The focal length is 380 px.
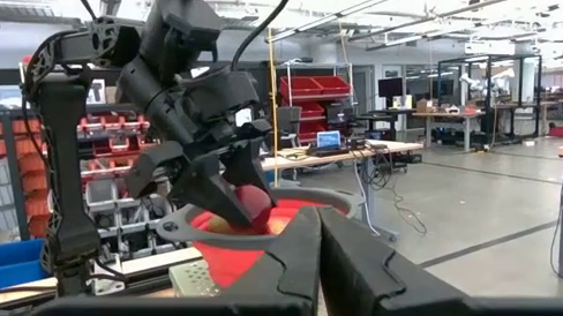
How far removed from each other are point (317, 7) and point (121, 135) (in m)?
4.034

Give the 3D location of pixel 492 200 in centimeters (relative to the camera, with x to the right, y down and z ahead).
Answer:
(228.2, 45.7, 402.4)

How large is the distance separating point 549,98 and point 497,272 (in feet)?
15.126

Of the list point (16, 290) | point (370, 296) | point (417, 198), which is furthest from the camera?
point (417, 198)

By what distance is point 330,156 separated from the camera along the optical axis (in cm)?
276.0

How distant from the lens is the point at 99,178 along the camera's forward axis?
2201mm

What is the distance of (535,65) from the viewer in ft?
19.175

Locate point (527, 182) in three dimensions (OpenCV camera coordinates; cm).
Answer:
(305.1, 30.7, 459.1)

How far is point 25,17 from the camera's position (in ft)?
15.335

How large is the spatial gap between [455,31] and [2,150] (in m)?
6.105

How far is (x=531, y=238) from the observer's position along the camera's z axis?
300.9 centimetres

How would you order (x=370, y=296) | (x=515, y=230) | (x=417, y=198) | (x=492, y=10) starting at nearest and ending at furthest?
(x=370, y=296), (x=515, y=230), (x=417, y=198), (x=492, y=10)

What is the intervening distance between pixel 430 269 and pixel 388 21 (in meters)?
4.311

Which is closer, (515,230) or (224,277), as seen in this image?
(224,277)

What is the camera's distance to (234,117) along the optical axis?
388 mm

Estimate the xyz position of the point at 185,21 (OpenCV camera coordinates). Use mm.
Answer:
(-87, -124, 333)

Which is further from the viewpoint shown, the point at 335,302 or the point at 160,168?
the point at 160,168

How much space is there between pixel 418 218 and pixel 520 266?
3.628ft

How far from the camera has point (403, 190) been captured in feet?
14.947

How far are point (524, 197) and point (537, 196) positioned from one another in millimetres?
154

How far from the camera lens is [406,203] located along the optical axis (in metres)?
4.098

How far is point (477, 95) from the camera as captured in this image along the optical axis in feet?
20.168

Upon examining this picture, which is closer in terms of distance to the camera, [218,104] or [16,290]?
[218,104]
